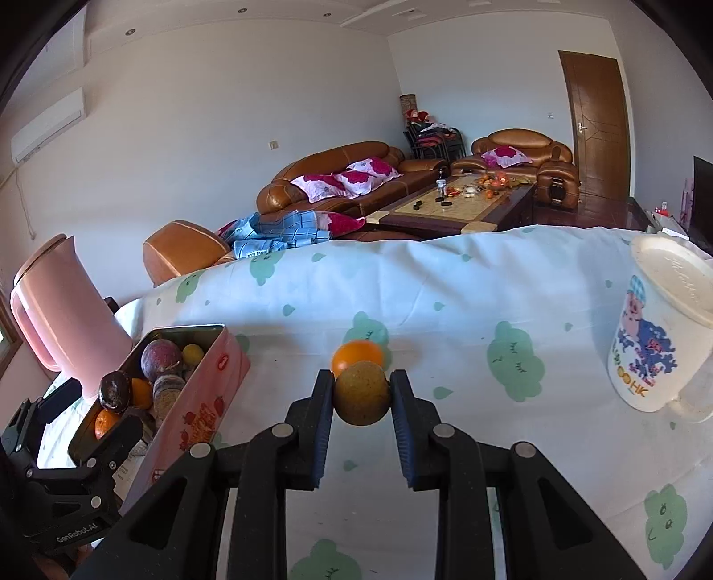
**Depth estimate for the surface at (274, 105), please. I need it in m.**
Depth: 2.215 m.

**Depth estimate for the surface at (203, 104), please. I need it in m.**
Depth: 1.704 m.

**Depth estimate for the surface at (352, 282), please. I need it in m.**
Depth: 0.246 m.

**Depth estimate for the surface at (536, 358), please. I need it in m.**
Depth: 0.177 m.

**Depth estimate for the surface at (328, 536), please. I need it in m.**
Depth: 0.113 m.

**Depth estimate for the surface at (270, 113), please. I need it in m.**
Depth: 2.219 m.

